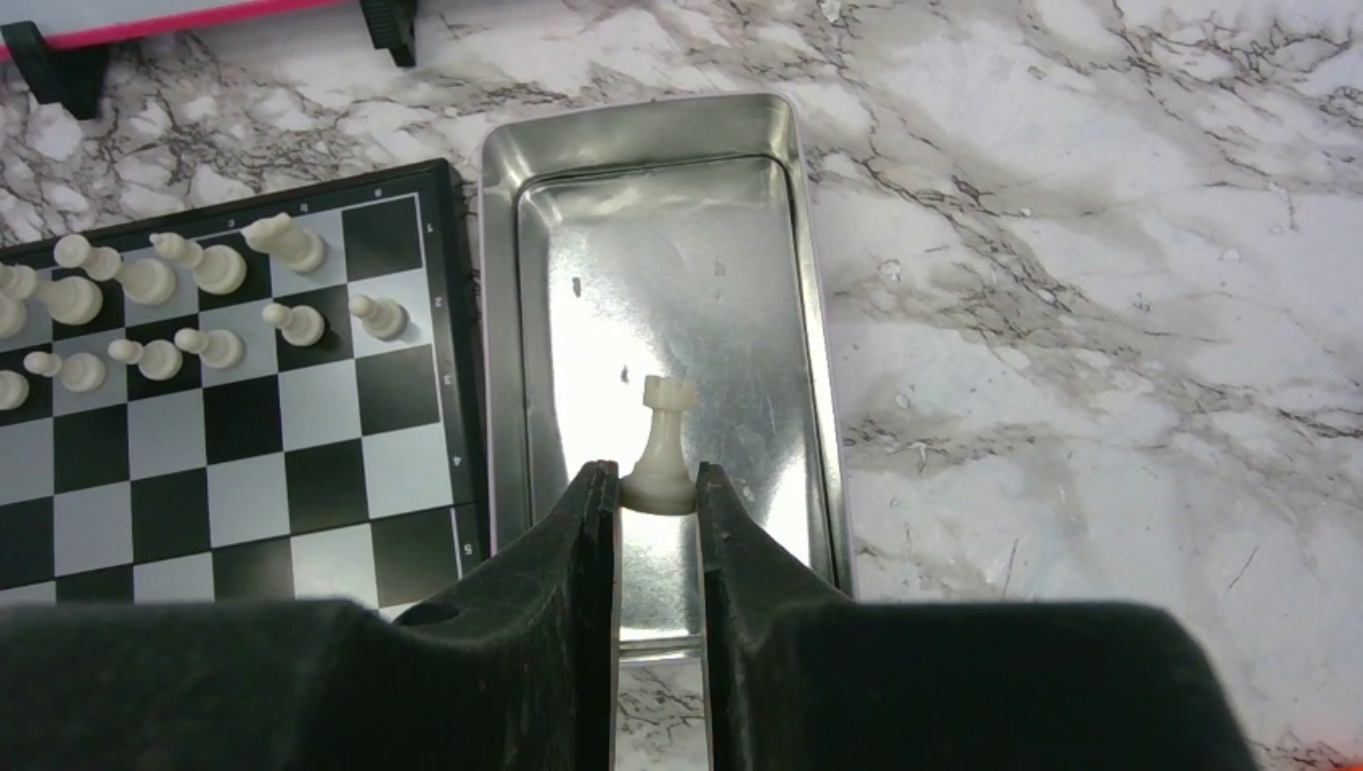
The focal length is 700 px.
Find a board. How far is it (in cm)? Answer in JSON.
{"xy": [272, 477], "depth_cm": 26.8}
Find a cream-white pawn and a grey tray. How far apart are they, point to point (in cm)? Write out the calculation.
Cream-white pawn: at (219, 349), depth ≈ 27.3 cm
Grey tray: at (650, 273), depth ≈ 28.6 cm
Difference in the image plane ≈ 17.2 cm
Depth difference = 28.6 − 27.3 = 1.3 cm
Straight-line distance = √(difference in the image plane² + depth difference²) = √(17.2² + 1.3²) = 17.2 cm
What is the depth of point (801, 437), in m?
0.270
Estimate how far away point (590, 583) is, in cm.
8.3
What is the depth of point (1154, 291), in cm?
27.3
